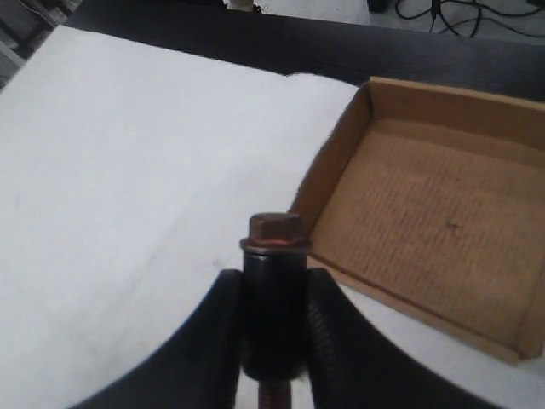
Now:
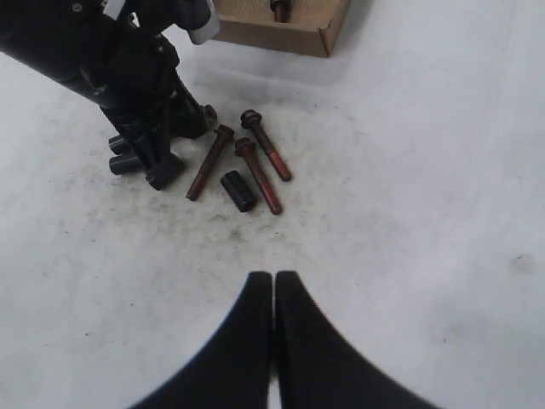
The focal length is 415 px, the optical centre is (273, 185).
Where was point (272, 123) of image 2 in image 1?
out of view
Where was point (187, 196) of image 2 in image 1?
out of view
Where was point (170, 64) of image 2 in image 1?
moved
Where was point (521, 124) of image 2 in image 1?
out of view
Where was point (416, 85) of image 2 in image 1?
out of view
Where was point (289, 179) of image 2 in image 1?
out of view
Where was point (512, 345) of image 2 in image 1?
out of view
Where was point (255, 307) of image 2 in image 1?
on the gripper
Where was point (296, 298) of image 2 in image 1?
on the gripper
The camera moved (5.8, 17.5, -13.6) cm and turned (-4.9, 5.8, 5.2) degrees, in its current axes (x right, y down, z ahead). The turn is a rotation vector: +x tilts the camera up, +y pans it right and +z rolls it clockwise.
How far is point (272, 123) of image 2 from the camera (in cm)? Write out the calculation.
Same point in image 1: out of view, so can't triangulate
Depth by eye ≈ 37.8 cm
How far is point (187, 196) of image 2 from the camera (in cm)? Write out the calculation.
Same point in image 1: out of view, so can't triangulate
Depth by eye ≈ 37.3 cm
